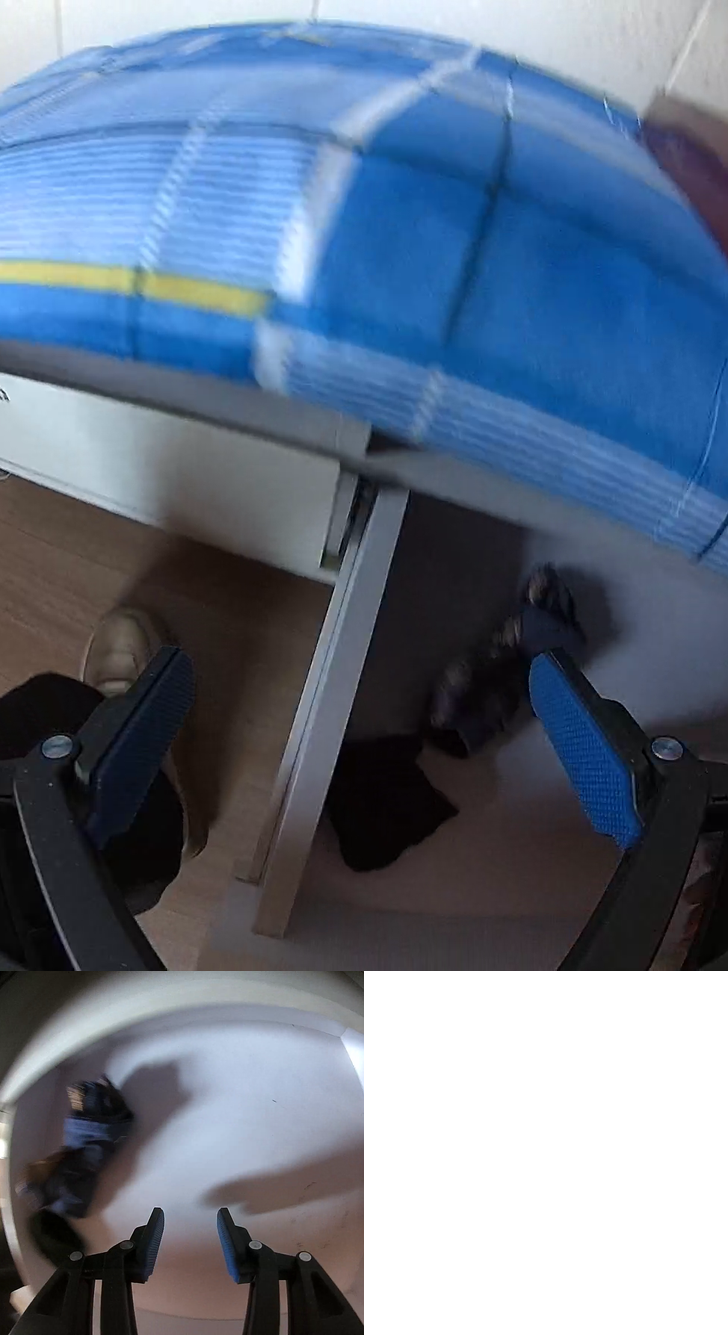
What is the Euclidean distance between the surface at (x=235, y=1288) and the white open drawer @ (x=263, y=1105)? (in cm)
About 15.6 cm.

Roughly how far is the surface at (x=273, y=1122) from the surface at (x=77, y=1181) in the actual scene? (in cm)
About 16.8 cm.

How much distance separates the camera from the white open drawer @ (x=263, y=1105)? (in cm)
About 12.2 cm.

I'd like the distance from the camera to the surface at (x=177, y=1110). (in cm)
About 13.8 cm.

